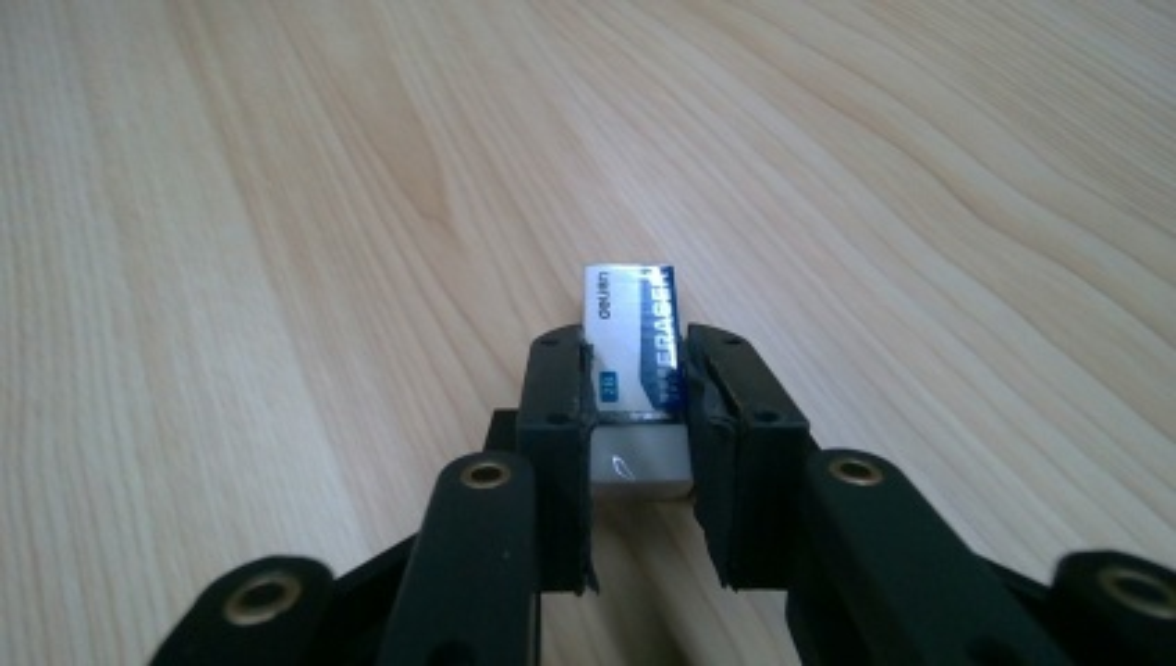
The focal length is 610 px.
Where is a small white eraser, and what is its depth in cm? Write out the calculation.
Location: (633, 334)
Opposite edges: (630, 265), (642, 495)
Apparent size = sqrt((642 - 630)^2 + (495 - 265)^2) = 230 px
Physical size: about 3.5 cm
Distance from the camera = focal length * physical size / apparent size = 610 * 3.5 / 230 = 9.3 cm
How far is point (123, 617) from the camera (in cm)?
9.7
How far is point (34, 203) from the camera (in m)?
0.141
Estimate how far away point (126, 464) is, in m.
0.109
